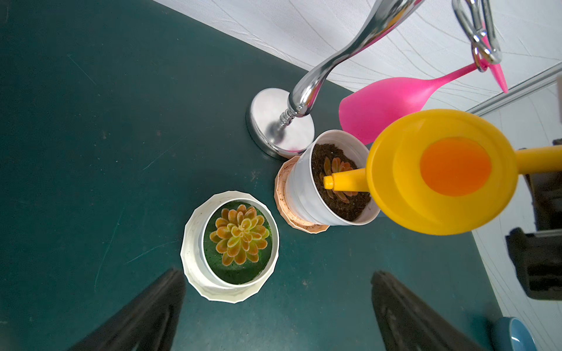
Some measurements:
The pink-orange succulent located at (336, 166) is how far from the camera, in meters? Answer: 0.283 meters
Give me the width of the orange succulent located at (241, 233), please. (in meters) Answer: 0.060 meters
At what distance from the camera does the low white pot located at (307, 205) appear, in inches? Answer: 10.6 inches
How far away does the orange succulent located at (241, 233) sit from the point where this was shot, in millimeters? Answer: 212 millimeters
